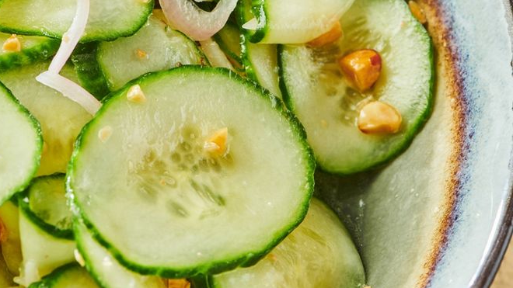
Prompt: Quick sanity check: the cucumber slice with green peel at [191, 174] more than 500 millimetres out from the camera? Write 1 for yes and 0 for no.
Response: 0

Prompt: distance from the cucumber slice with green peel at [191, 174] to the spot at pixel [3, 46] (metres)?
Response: ~0.041 metres.

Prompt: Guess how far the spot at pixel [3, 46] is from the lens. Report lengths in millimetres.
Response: ~235 millimetres.

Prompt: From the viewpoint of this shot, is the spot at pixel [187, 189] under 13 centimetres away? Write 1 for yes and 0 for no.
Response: 0

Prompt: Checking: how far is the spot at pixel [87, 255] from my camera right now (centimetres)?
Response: ~21.2 centimetres.

